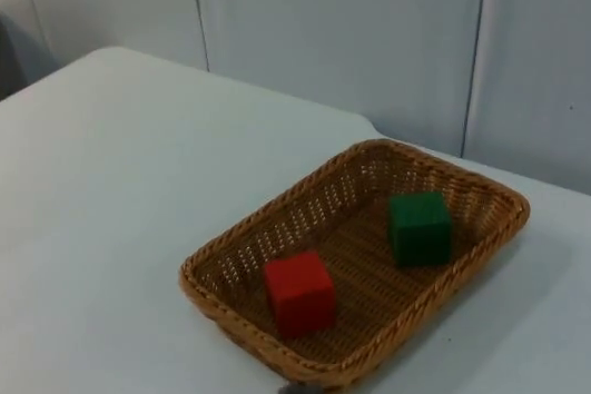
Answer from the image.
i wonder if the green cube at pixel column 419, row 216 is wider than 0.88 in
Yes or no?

yes

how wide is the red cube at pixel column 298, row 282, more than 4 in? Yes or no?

no

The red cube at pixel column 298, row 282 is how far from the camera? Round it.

22 in

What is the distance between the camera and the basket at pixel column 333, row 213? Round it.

27 in

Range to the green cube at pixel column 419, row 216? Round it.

24 in

